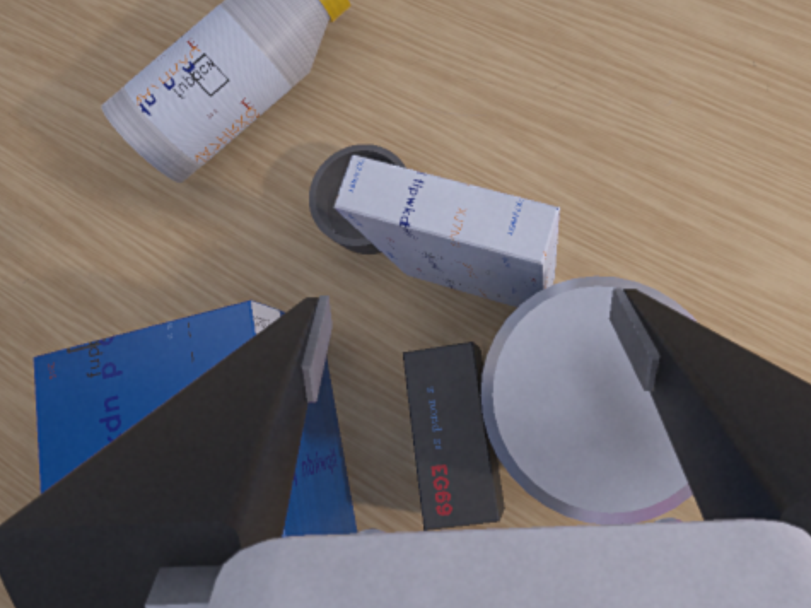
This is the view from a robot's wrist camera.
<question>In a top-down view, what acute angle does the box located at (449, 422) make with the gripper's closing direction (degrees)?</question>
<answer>84 deg.</answer>
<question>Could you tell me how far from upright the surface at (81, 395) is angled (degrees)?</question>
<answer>90 deg.</answer>
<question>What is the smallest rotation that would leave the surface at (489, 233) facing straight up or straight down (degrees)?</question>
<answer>0 deg.</answer>
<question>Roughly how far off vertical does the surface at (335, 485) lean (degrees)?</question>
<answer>0 deg.</answer>
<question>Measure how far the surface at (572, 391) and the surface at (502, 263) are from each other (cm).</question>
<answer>5 centimeters.</answer>
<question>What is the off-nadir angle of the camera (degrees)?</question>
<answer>15 deg.</answer>
